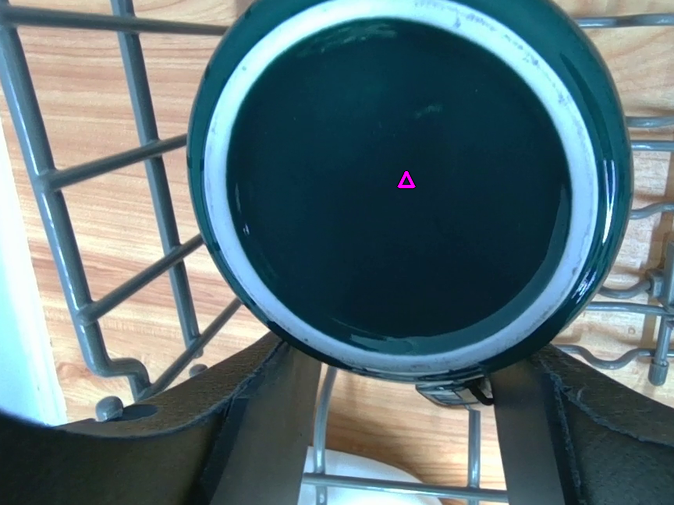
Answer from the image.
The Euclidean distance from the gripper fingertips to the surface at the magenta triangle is 72 millimeters.
